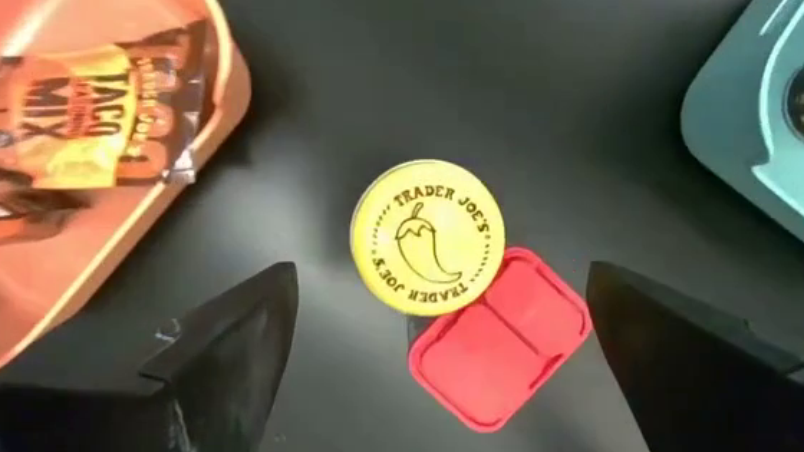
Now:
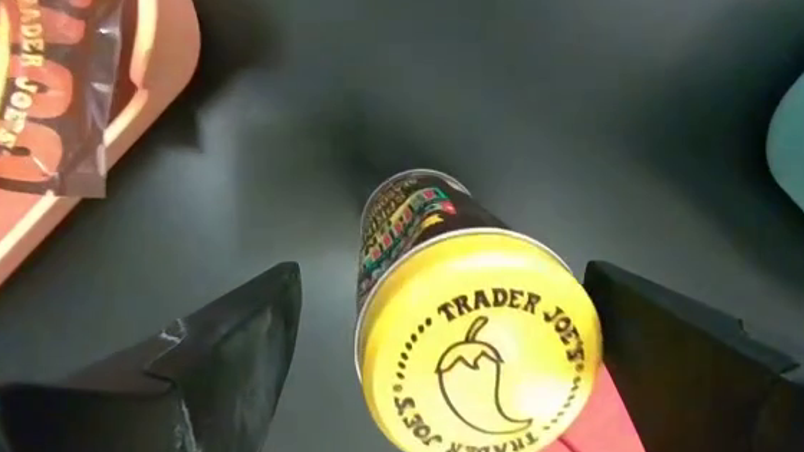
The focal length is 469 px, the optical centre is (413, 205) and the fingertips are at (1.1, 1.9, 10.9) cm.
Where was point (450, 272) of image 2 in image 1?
[399, 177]
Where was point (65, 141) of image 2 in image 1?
[168, 150]
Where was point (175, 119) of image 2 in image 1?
[233, 151]
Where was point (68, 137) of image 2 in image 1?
[170, 147]
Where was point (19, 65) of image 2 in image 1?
[141, 107]
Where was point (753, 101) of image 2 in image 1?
[669, 101]
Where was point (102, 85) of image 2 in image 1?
[191, 113]
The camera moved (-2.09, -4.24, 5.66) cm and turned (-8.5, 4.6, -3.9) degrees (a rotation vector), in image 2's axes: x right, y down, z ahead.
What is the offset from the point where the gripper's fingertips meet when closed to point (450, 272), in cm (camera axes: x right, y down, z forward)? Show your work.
Same point in image 1: (399, 177)
Lens distortion: small
With the camera's turn undone = (399, 177) rotated by (8.5, -4.6, 3.9) degrees = (365, 103)
Disparity in y = 103 - 272 = -169 px
Pixels from centre = 103 - 205 = -102 px
Depth = (focal length · move down - pixels from centre · move ahead) / disparity = (469 · (-4.24) - (-102) · 5.66) / (-169) = (-1988.56 - (-577.32)) / (-169) = -1411.24 / (-169) = 8.4 cm
Right of the camera = (x - centre x) · depth / focal length = (450 - 413) · 8.4 / 469 = 0.7 cm
Down from the camera = (y - centre y) · depth / focal length = (272 - 205) · 8.4 / 469 = 1.2 cm
From the fingertips = (right, down, depth) - fingertips = (0.7, 1.2, 8.4) - (1.1, 1.9, 10.9) = (-0.4, -0.7, -2.5) cm
Would the fingertips close on that exact spot? maybe
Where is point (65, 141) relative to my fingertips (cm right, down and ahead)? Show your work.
Same point in image 1: (168, 150)
Lens distortion: small
With the camera's turn undone = (168, 150) rotated by (8.5, -4.6, 3.9) degrees = (116, 54)
Disparity in y = 54 - 141 = -87 px
Pixels from centre = 54 - 205 = -151 px
Depth = (focal length · move down - pixels from centre · move ahead) / disparity = (469 · (-4.24) - (-151) · 5.66) / (-87) = (-1988.56 - (-854.66)) / (-87) = -1133.9 / (-87) = 13.0 cm
Right of the camera ≈ -9.8 cm
Down from the camera ≈ -1.8 cm
From the fingertips = (right, down, depth) - fingertips = (-9.8, -1.8, 13.0) - (1.1, 1.9, 10.9) = (-10.9, -3.7, 2.1) cm
Would the fingertips close on that exact spot? no
